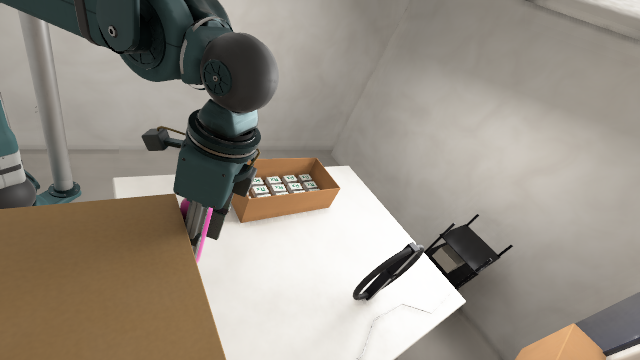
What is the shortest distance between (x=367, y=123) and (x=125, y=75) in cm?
269.1

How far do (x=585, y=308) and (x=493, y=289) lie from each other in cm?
64.6

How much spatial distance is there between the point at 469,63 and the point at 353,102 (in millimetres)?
1622

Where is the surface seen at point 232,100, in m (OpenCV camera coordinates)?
(-0.092, -0.084, 0.288)

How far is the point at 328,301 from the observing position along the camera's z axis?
4.922 ft

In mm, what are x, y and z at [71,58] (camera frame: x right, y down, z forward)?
(-1869, -914, 2055)

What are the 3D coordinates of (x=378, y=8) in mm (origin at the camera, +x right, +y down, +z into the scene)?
(666, -1953, 3111)

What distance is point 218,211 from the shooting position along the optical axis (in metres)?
0.482

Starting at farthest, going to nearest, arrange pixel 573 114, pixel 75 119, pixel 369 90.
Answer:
pixel 369 90
pixel 75 119
pixel 573 114

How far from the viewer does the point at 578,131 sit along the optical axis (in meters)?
2.107

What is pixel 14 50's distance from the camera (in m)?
1.875

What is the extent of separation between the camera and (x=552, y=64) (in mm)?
2198

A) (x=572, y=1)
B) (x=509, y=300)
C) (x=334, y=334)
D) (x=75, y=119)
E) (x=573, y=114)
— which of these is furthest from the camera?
(x=509, y=300)

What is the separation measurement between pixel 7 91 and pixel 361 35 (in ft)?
10.587

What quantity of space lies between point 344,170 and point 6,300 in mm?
2445

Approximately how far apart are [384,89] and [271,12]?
161.9cm

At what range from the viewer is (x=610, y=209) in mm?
2004

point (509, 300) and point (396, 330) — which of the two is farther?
point (509, 300)

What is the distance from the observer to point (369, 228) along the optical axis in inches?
83.48

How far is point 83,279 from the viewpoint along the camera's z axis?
29.9 centimetres

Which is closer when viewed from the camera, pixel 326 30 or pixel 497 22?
pixel 497 22

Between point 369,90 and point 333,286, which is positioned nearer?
point 333,286

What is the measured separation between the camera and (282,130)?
11.931 ft
